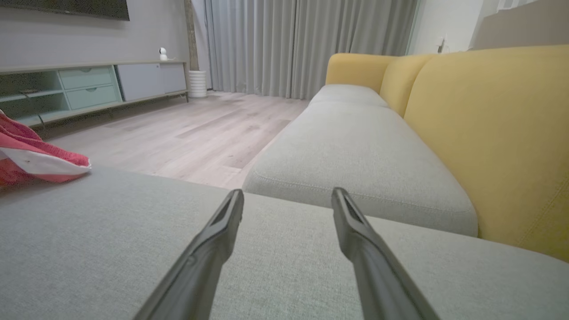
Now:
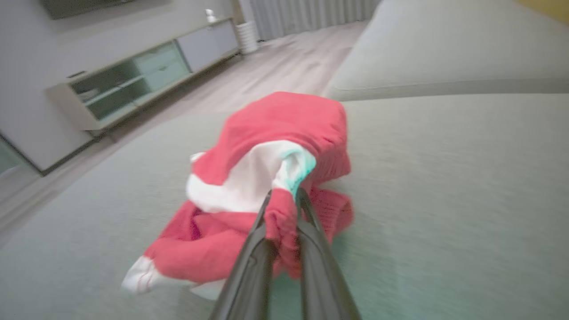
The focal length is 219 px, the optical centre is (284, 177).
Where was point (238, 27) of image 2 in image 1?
[190, 72]
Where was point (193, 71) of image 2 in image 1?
[126, 100]
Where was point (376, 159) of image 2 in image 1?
[250, 298]
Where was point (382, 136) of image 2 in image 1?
[266, 263]
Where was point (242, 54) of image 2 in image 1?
[189, 97]
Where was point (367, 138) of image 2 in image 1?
[252, 263]
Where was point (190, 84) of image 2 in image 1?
[120, 111]
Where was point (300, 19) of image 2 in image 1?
[251, 83]
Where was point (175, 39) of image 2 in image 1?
[115, 65]
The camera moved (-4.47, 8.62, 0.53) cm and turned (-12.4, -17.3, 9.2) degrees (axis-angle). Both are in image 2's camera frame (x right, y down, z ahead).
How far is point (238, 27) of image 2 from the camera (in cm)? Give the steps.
In image 1: (190, 72)
Lens distortion: small
With the camera's turn undone = (190, 72) rotated by (12.4, 17.3, -9.2) degrees = (235, 33)
Shift in y = 33 - 27 = 6 px, too small to triangulate
Depth by eye ~ 282.5 cm
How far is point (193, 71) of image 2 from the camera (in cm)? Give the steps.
In image 1: (126, 100)
Lens distortion: small
With the camera's turn undone = (126, 100) rotated by (12.4, 17.3, -9.2) degrees = (190, 80)
Shift in y = 80 - 71 = 9 px, too small to triangulate
Depth by eye ~ 222.2 cm
